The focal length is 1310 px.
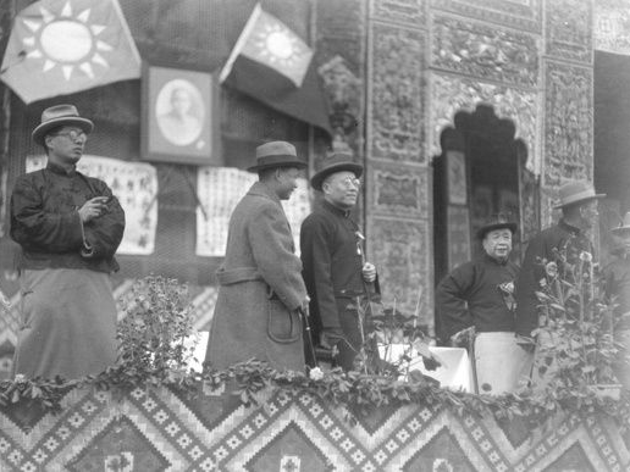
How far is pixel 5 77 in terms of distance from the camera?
8445 millimetres

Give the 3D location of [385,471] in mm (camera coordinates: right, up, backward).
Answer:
(295, -990, -5511)

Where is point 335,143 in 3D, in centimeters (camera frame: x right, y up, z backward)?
(15, 68, -961)

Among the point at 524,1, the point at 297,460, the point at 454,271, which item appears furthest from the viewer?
the point at 524,1

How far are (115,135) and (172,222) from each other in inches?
28.0

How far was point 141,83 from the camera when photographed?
8.96m

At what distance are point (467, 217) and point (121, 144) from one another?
438 centimetres

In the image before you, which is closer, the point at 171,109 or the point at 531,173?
the point at 171,109

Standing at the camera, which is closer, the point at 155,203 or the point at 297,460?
the point at 297,460

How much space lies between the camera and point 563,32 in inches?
427

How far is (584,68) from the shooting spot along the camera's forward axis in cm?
1093

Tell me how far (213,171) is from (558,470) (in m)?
4.10

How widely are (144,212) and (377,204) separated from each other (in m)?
1.83

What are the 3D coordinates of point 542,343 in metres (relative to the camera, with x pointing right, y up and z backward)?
(1.15, -0.54, -6.63)

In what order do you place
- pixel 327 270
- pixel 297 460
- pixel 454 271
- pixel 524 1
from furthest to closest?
pixel 524 1 > pixel 454 271 > pixel 327 270 > pixel 297 460

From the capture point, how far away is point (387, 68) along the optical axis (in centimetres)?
990

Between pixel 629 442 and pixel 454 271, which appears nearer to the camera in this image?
pixel 629 442

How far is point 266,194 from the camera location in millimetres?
6466

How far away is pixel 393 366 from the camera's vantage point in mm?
6186

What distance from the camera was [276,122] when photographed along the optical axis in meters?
9.49

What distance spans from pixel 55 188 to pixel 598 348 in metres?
2.71

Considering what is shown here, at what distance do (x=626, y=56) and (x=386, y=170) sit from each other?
275 cm

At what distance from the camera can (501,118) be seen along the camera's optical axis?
34.4 ft
